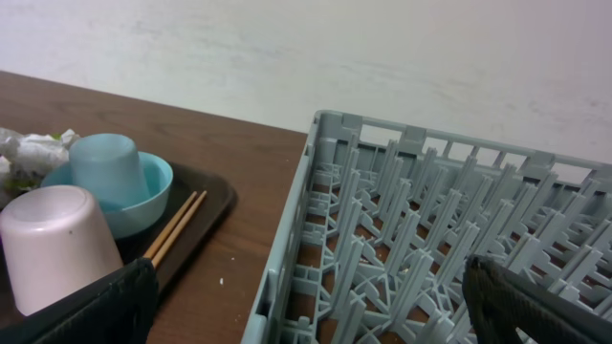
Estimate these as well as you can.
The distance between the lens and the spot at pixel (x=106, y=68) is 24.3 in.
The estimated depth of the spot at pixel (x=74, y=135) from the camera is 14.4 in.
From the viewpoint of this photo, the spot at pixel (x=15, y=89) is 23.7 in away.
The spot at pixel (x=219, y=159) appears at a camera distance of 18.9 in.
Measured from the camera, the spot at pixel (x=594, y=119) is 19.3 in away.
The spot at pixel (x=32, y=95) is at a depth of 23.1 in.
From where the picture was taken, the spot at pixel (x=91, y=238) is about 8.9 in away.
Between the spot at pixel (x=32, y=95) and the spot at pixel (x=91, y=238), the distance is 21.5 in.
